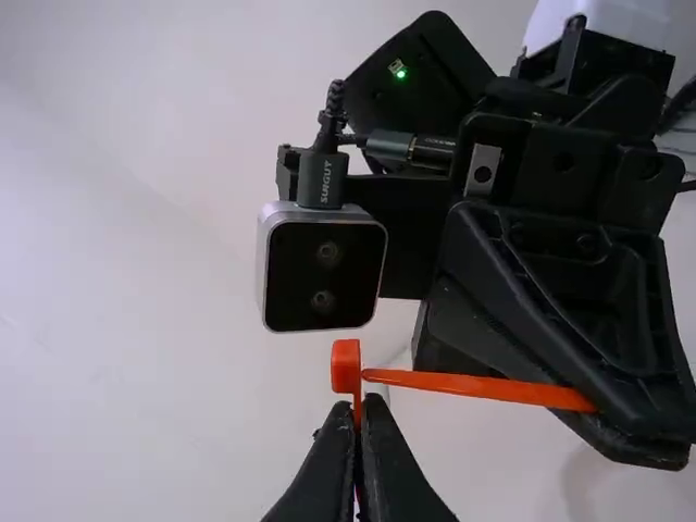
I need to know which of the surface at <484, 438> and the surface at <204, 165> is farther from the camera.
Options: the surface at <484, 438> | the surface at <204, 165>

the surface at <204, 165>

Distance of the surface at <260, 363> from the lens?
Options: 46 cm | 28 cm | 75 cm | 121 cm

75 cm

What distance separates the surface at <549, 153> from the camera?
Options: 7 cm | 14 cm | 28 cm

14 cm

